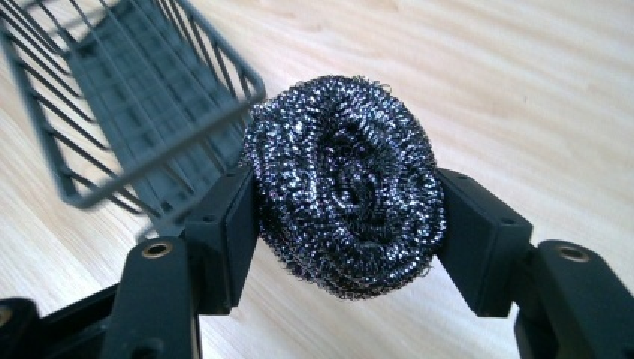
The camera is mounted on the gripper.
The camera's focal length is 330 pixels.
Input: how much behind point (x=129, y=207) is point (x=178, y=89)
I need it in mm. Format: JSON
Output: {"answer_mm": 42}
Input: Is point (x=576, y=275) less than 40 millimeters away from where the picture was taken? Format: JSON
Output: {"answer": false}
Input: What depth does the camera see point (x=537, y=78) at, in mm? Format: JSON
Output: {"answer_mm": 263}
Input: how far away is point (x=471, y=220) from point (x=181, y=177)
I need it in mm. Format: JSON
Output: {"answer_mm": 172}
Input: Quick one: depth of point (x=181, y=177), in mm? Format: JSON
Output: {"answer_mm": 201}
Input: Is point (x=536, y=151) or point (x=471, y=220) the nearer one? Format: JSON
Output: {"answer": "point (x=471, y=220)"}
